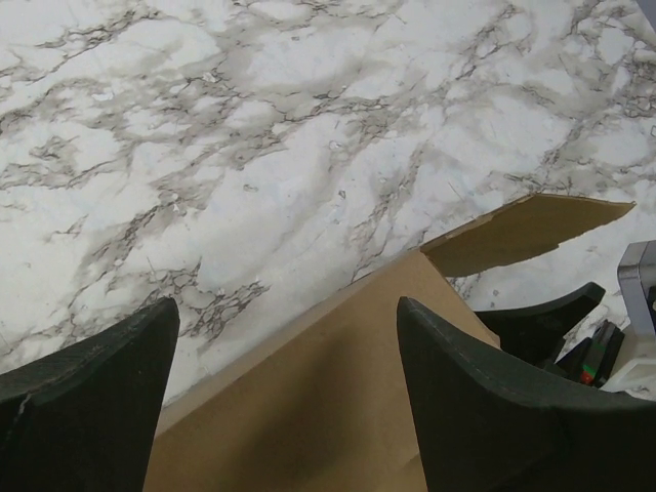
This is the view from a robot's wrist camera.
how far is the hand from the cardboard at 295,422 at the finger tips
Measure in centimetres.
about 4.4 centimetres
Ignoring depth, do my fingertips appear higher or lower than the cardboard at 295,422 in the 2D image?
higher
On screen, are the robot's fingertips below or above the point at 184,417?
above
